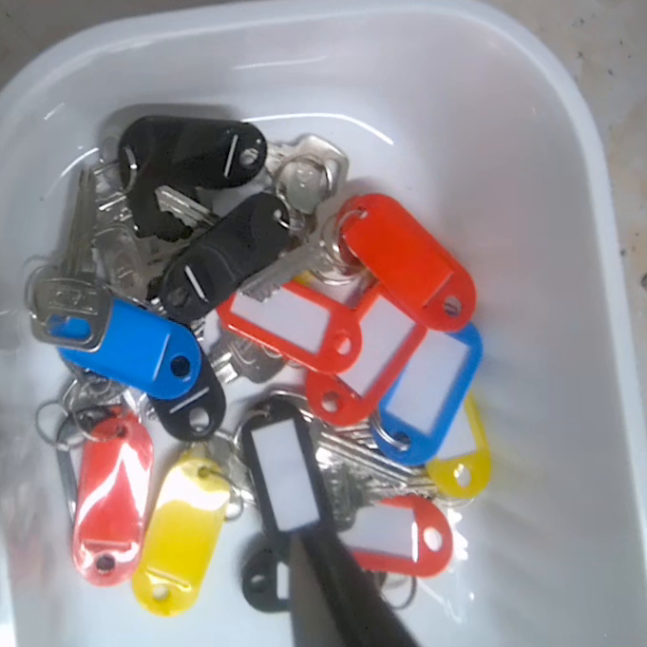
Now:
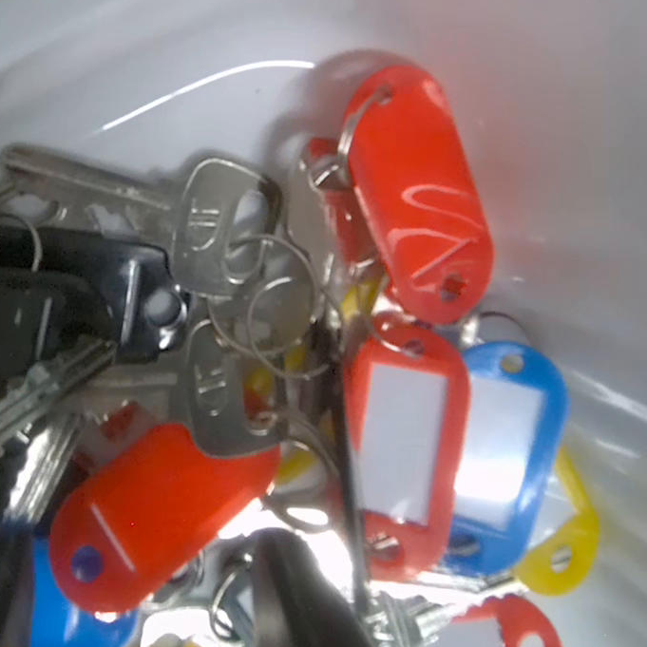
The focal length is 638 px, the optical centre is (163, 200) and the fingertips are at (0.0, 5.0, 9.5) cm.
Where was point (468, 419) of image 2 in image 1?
[419, 347]
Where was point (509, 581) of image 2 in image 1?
[424, 478]
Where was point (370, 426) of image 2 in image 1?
[364, 330]
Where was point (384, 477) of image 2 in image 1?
[364, 366]
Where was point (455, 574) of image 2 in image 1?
[390, 459]
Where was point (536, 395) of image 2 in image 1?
[464, 348]
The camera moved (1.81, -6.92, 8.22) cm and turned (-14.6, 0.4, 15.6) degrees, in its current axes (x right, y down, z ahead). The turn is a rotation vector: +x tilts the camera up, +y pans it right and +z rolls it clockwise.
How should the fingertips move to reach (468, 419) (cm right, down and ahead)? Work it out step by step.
Match in image 1: (419, 347)
Lens distortion: small
Corrected for the turn = (419, 347) rotated by (14.6, -0.4, -15.6) degrees = (419, 112)
Disparity in y = 112 − 419 = -307 px
Pixels from centre = 112 − 200 = -88 px
Depth = (focal length × move down − pixels from centre × move ahead) / disparity = (638 × (-6.92) − (-88) × 8.22) / (-307) = (-4414.96 − (-723.36)) / (-307) = -3691.6 / (-307) = 12.0 cm
Right of the camera ≈ 5.8 cm
Down from the camera ≈ 3.9 cm
Offset = (right, down, depth) − fingertips = (5.8, 3.9, 12.0) − (0.0, 5.0, 9.5) = (5.8, -1.1, 2.5) cm
Between the fingers? no
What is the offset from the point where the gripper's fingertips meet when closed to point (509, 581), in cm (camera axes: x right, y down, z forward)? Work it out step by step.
Match in image 1: (424, 478)
Lens distortion: small
Corrected for the turn = (424, 478) rotated by (14.6, -0.4, -15.6) degrees = (444, 229)
Disparity in y = 229 − 581 = -352 px
Pixels from centre = 229 − 200 = 29 px
Depth = (focal length × move down − pixels from centre × move ahead) / disparity = (638 × (-6.92) − 29 × 8.22) / (-352) = (-4414.96 − 238.38) / (-352) = -4653.34 / (-352) = 13.2 cm
Right of the camera ≈ 7.2 cm
Down from the camera ≈ 7.4 cm
Offset = (right, down, depth) − fingertips = (7.2, 7.4, 13.2) − (0.0, 5.0, 9.5) = (7.2, 2.4, 3.7) cm
Between the fingers? no
